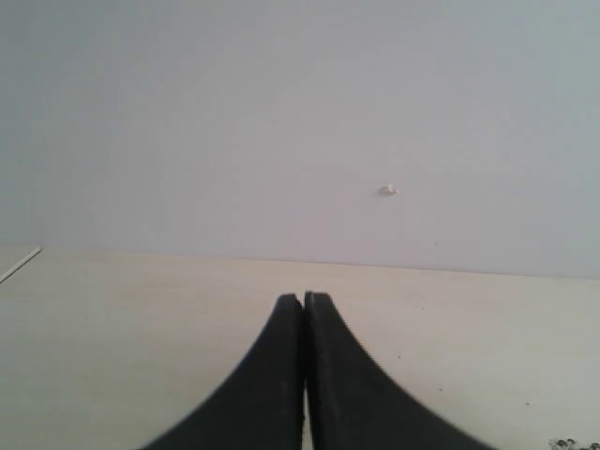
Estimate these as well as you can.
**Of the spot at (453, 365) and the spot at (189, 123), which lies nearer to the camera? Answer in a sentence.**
Between the spot at (453, 365) and the spot at (189, 123), the one that comes first in depth is the spot at (453, 365).

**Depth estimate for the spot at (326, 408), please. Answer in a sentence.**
Along the camera's viewing axis, the spot at (326, 408) is 6.9 cm out.

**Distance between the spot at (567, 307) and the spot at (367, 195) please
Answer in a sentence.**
The distance of the spot at (567, 307) from the spot at (367, 195) is about 31.2 cm.

